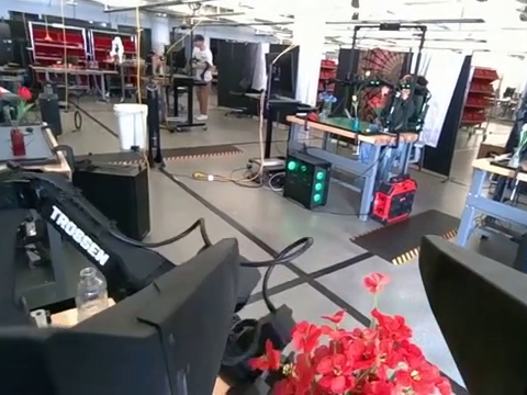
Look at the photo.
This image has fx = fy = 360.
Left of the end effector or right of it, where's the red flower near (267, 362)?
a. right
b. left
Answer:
b
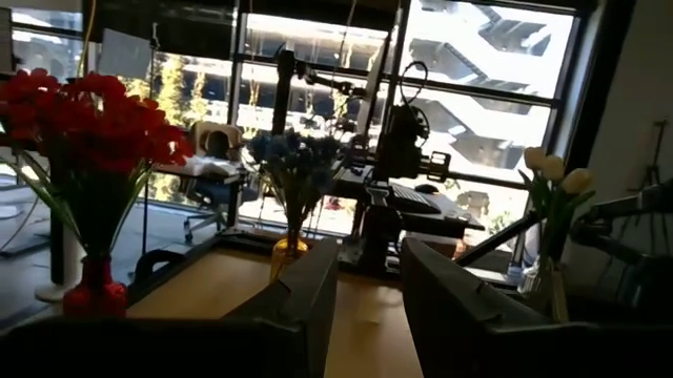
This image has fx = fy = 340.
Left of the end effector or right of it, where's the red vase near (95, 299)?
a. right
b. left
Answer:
b
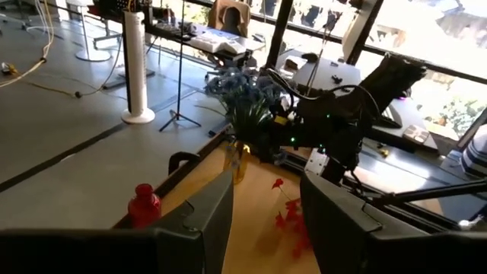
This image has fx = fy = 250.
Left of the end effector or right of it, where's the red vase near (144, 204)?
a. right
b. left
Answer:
b
